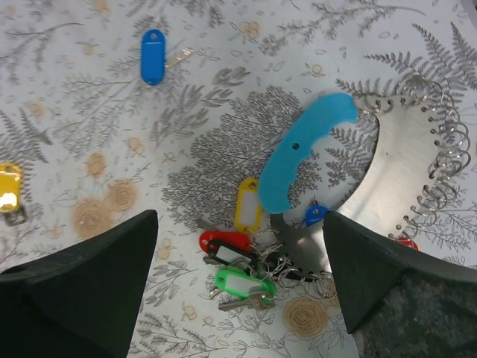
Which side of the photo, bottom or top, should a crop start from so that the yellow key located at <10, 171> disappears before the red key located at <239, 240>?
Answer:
top
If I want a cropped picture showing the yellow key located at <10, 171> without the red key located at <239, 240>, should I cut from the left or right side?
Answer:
right
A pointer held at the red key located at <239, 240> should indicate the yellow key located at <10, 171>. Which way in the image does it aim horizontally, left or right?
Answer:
left
